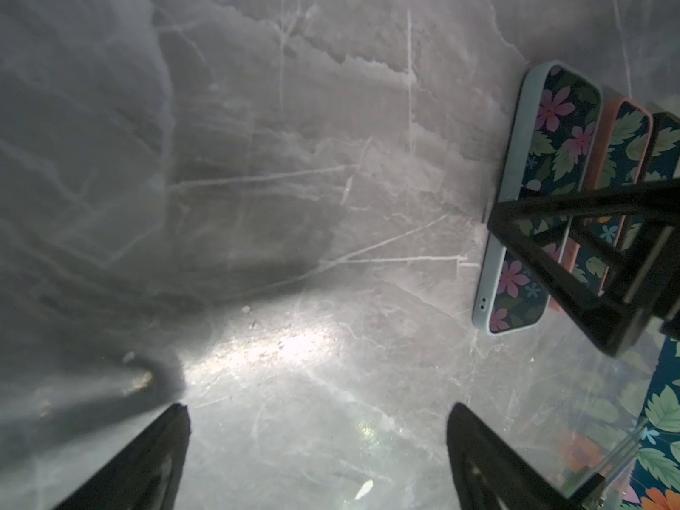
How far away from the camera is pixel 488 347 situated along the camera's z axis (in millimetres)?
210

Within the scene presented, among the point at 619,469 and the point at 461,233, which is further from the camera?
the point at 619,469

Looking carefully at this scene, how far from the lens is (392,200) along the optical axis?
13.4 cm

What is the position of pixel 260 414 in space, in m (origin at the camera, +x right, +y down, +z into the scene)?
(-0.035, 0.064, 0.120)

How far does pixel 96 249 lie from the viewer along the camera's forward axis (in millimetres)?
78

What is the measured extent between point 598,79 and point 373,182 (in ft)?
0.66

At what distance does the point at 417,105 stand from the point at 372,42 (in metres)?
0.03

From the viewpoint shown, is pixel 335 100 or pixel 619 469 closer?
pixel 335 100

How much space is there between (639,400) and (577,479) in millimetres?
212

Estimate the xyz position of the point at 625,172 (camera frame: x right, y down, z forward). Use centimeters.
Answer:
(22.0, -5.9, 23.8)

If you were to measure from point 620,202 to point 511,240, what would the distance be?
0.149 feet

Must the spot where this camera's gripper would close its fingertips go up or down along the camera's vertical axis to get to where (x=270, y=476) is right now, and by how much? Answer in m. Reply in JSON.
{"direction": "down", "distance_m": 0.045}

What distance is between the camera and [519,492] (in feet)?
0.23

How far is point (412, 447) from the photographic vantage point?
7.34 inches

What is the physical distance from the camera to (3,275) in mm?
68

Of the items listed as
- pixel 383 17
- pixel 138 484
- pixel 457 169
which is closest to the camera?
pixel 138 484

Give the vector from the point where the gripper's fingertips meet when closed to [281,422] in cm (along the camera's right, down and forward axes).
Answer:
(-1.9, 1.9, 3.3)

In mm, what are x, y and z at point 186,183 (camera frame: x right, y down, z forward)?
(-49, -21, 87)

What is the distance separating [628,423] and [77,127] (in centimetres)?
75.6

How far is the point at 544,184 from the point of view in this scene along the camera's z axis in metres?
0.18

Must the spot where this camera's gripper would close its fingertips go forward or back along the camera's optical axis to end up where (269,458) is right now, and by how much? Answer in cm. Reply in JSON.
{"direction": "forward", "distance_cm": 3.4}

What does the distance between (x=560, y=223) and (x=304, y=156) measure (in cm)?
19.0

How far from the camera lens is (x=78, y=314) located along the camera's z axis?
0.08m

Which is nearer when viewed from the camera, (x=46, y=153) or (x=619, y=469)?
(x=46, y=153)

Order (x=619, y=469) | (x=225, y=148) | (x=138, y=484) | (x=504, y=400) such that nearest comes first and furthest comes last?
1. (x=138, y=484)
2. (x=225, y=148)
3. (x=504, y=400)
4. (x=619, y=469)

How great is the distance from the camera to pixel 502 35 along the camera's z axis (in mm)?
150

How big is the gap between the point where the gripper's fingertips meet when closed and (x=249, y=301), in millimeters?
46
